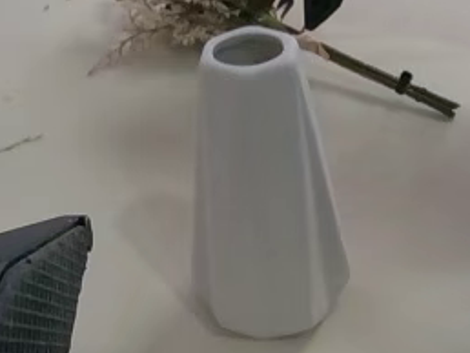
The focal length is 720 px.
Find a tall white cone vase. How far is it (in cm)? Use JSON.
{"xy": [268, 246], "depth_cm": 31.5}
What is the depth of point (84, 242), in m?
0.10
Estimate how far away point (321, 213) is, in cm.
30.9
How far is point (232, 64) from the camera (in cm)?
27.9
